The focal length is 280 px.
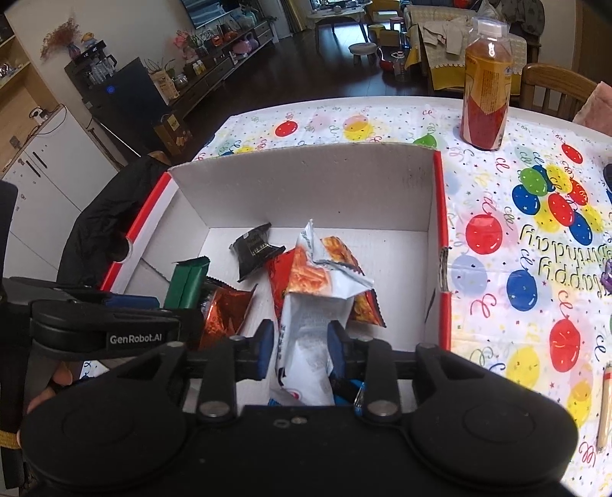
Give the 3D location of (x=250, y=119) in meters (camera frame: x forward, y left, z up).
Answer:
(0.513, 0.100, 0.282)

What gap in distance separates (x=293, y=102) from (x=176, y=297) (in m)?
2.20

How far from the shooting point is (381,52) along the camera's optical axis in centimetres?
204.6

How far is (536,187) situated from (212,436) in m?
0.41

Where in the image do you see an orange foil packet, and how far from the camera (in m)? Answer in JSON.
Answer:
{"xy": [226, 310], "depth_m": 0.242}

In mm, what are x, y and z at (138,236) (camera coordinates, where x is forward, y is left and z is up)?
(252, 163, 24)

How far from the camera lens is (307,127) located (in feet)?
1.44

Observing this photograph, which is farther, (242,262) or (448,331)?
(242,262)

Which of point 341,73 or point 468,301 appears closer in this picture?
point 468,301

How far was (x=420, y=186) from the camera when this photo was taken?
0.23 m

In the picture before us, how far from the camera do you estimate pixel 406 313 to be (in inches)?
9.50

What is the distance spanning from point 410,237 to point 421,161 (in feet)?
0.31

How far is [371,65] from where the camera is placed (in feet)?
7.01

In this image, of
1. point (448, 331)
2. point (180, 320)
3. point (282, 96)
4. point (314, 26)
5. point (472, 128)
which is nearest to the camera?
point (448, 331)

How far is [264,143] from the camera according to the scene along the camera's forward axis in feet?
1.47

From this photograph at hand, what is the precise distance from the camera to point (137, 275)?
255 millimetres

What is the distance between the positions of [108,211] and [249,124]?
0.34 m

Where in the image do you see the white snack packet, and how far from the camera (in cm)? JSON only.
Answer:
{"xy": [314, 329], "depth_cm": 15.5}

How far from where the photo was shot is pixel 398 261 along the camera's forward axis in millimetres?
269
